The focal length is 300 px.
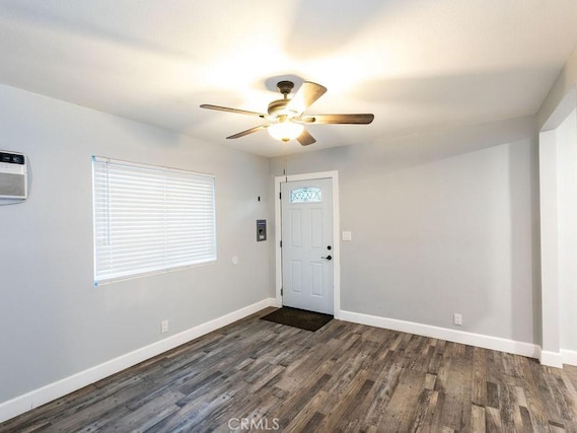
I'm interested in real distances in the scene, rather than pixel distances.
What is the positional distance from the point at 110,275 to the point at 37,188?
96 cm

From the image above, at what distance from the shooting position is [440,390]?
253cm

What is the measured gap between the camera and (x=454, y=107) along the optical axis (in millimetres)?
2826

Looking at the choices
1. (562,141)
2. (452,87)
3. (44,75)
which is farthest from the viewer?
(562,141)

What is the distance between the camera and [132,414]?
2.18 metres

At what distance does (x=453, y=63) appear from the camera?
1.99 metres

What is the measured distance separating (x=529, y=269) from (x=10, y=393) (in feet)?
15.4

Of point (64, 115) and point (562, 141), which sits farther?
point (562, 141)

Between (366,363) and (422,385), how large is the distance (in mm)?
538

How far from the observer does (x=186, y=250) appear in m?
3.50

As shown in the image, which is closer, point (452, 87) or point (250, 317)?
point (452, 87)

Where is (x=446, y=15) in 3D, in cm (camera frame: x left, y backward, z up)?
(-79, -151, 100)

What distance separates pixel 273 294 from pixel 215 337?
1.43 meters

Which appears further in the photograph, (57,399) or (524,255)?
(524,255)

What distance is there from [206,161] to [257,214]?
123cm

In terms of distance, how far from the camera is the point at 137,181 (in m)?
2.99

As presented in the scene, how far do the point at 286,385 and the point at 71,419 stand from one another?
1639mm

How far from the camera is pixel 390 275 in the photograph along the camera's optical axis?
386cm

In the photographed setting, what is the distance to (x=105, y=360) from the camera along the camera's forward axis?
2.69 metres

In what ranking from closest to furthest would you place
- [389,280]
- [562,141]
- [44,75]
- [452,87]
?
[44,75]
[452,87]
[562,141]
[389,280]

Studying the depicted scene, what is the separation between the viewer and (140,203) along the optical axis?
9.87 feet

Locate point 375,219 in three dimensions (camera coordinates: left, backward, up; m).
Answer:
(-1.14, -3.96, -0.04)

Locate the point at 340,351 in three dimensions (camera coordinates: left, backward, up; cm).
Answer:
(-56, -325, -147)
